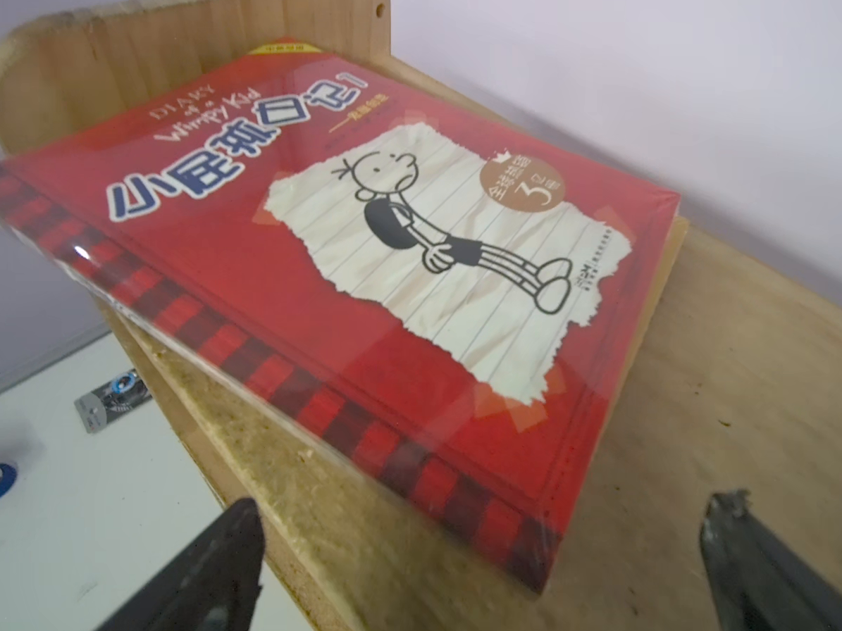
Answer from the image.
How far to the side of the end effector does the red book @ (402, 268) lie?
Left by 1.0 in
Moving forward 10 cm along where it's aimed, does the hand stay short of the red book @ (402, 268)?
Nope
